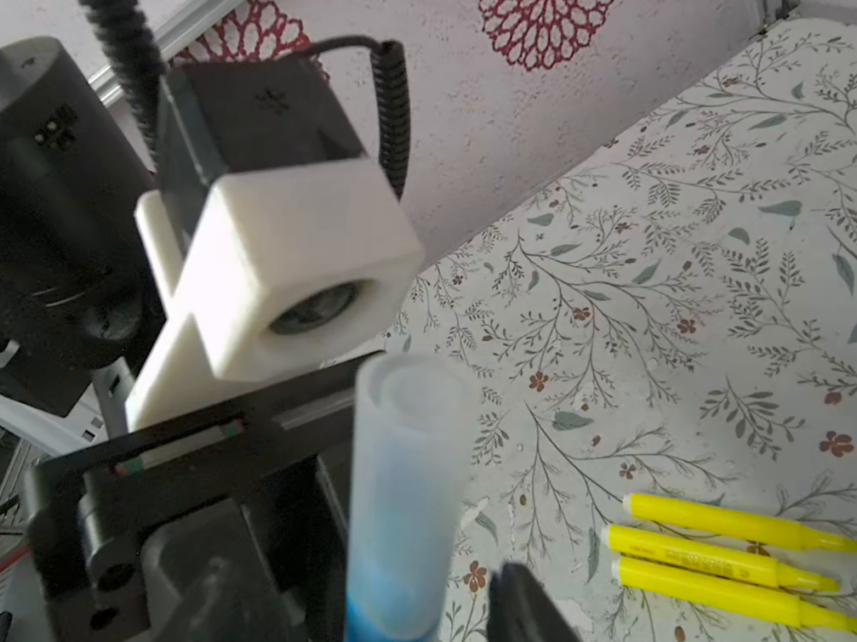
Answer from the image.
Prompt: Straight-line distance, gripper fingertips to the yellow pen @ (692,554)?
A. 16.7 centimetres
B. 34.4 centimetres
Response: B

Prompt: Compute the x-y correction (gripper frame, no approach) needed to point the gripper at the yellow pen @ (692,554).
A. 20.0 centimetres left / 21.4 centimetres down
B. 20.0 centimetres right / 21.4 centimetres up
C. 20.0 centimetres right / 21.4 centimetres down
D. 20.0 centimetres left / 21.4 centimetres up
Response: C

